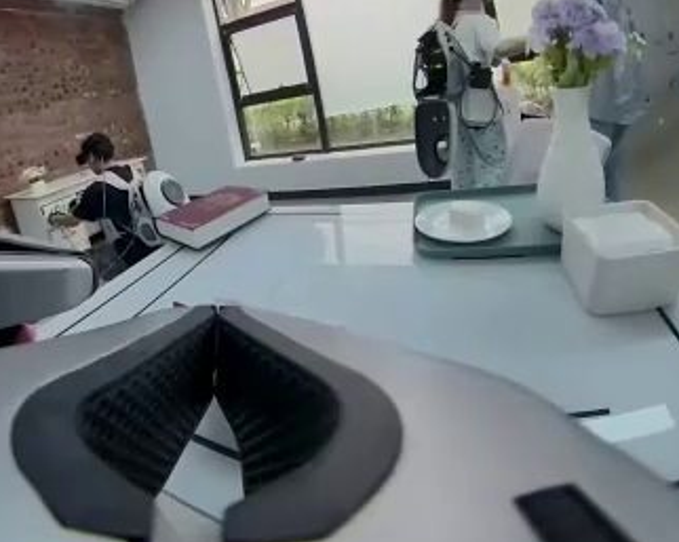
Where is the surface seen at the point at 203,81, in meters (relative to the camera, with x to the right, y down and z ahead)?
(-1.327, -1.930, 2.684)

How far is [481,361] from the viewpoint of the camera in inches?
13.02

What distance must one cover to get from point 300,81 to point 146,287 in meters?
3.008

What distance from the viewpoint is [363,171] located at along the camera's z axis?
3.046m

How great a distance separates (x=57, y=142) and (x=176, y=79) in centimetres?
149.0

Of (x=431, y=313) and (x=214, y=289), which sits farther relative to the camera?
(x=214, y=289)

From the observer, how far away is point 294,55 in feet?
8.733

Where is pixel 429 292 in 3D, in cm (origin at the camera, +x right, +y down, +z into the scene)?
(11.1, 2.8, 43.2)

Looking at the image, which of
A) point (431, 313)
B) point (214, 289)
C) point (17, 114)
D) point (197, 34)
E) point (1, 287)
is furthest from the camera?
point (197, 34)

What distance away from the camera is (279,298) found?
0.444 meters

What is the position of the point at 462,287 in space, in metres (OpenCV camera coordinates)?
(0.153, 0.025, 0.430)

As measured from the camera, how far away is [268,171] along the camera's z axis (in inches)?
124.85

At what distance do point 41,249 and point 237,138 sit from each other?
3.434m

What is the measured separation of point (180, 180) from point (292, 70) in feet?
6.138

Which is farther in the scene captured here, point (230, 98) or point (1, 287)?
point (230, 98)

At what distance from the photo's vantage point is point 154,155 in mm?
3227

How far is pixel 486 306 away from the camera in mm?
394

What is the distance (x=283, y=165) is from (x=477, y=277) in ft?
9.713

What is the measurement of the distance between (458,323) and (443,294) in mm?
53

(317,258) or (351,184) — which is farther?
(351,184)

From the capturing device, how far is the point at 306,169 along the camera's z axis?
10.195ft

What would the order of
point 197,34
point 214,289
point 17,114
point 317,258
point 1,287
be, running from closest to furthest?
point 1,287 → point 214,289 → point 317,258 → point 17,114 → point 197,34

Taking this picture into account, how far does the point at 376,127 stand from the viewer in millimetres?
3006
